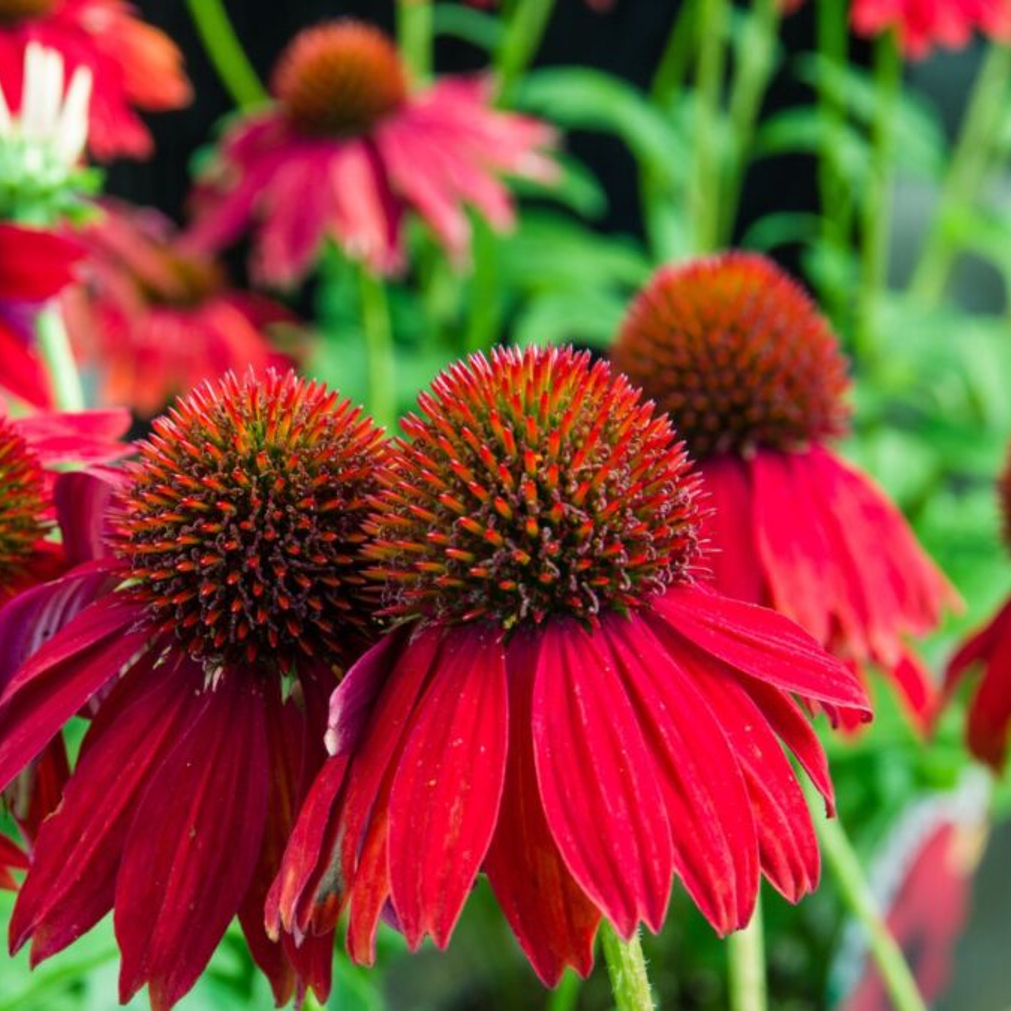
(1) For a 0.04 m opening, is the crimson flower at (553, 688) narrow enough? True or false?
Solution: false
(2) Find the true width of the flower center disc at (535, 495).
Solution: 0.035 m, roughly.
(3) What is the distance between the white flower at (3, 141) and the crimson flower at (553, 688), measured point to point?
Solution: Estimated: 0.153 m.
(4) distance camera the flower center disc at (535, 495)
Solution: It's roughly 0.287 m from the lens.
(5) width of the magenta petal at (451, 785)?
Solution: 0.011 m
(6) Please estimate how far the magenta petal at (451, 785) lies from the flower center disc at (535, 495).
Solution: Approximately 0.037 m.
